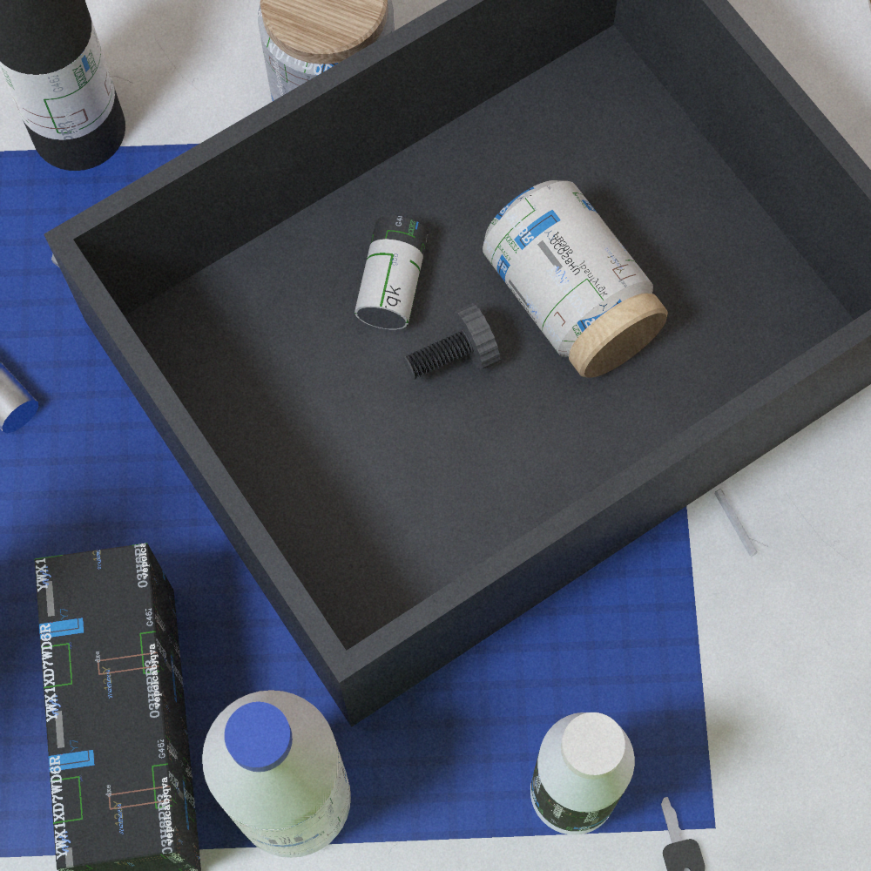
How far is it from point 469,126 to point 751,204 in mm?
184

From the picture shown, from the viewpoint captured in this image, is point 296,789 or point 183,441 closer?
point 296,789

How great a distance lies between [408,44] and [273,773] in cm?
43.0

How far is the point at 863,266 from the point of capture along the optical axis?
41.03 inches

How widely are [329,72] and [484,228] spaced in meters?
0.15

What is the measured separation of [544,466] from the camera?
1.06 meters

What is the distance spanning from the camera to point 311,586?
3.410 ft

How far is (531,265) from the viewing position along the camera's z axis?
3.421ft

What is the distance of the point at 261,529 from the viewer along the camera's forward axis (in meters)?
0.93

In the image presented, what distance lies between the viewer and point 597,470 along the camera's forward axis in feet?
3.48

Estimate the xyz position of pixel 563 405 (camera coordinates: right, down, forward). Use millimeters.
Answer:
(77, -18, 1076)

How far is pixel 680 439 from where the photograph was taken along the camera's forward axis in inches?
37.17

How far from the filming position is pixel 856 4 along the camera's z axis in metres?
1.17

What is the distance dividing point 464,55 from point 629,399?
22.8 centimetres

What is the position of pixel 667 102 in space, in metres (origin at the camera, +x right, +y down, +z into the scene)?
(0.148, -0.212, 1.145)

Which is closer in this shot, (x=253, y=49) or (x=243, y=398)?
(x=243, y=398)
